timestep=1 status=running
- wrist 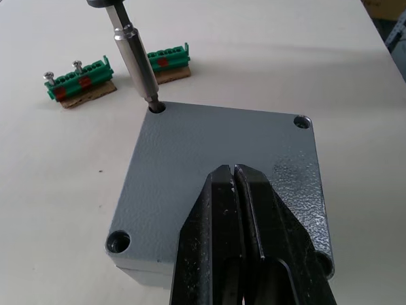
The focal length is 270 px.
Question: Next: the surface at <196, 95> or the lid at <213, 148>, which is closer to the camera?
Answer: the lid at <213, 148>

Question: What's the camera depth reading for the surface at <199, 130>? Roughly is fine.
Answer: 12 cm

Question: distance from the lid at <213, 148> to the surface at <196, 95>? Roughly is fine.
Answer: 11 cm

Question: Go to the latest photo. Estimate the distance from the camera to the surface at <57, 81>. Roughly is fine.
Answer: 20 cm

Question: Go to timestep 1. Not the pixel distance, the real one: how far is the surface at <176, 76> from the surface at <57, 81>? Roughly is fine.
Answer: 9 cm

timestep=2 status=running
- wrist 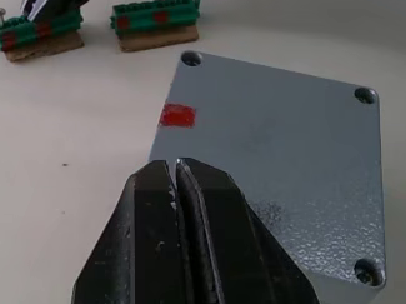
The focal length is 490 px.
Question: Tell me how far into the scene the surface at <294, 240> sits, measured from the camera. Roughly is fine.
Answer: 15 cm

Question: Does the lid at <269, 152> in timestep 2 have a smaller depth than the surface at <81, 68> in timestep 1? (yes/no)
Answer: yes

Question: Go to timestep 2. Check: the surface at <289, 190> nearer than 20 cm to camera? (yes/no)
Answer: yes

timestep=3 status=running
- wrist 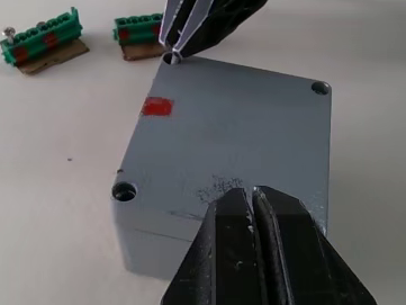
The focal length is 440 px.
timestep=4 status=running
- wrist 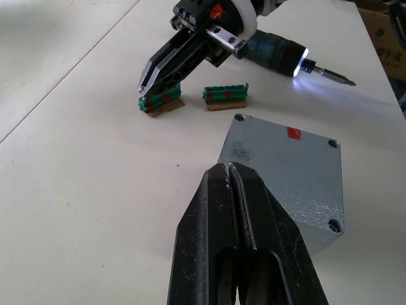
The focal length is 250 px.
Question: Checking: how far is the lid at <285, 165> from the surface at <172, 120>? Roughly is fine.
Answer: 13 cm

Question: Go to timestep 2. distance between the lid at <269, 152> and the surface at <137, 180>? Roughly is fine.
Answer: 9 cm

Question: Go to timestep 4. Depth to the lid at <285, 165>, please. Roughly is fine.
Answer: 16 cm

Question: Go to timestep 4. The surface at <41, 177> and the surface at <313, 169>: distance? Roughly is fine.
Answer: 21 cm

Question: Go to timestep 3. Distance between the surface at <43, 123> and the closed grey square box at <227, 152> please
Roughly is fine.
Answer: 12 cm

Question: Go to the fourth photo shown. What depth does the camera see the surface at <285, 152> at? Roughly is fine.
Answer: 17 cm

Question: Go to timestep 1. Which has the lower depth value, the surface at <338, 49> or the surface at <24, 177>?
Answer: the surface at <24, 177>

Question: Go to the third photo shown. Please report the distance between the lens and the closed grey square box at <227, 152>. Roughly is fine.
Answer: 16 cm

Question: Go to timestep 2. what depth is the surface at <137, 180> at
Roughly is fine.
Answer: 8 cm

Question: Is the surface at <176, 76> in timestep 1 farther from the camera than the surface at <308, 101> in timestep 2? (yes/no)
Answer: yes

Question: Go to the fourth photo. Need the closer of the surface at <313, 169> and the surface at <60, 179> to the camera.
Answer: the surface at <313, 169>

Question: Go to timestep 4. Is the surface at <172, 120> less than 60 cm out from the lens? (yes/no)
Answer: yes

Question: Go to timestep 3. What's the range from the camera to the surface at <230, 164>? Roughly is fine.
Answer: 15 cm

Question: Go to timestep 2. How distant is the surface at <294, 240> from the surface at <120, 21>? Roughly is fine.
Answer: 15 cm

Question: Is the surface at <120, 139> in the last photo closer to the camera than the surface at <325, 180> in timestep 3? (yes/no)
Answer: no

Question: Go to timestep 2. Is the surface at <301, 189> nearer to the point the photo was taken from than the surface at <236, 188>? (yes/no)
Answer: no

